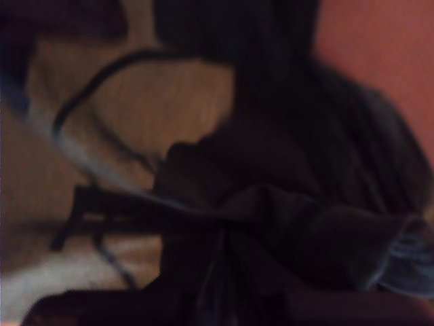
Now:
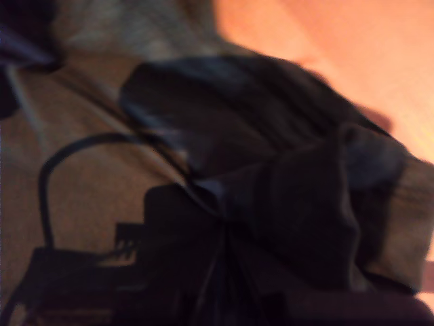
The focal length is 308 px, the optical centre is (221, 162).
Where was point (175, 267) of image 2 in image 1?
on the gripper
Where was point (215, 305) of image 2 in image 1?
on the gripper
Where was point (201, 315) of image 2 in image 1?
on the gripper
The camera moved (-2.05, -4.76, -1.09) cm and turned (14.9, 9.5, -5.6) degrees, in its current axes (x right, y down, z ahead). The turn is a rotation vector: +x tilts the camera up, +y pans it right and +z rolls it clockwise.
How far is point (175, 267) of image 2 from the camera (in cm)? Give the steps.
Same point in image 1: it moves with the camera, so can't triangulate
Estimated depth ≈ 9.0 cm
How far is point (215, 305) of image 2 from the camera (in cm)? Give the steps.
Same point in image 1: it moves with the camera, so can't triangulate
Estimated depth ≈ 10.4 cm
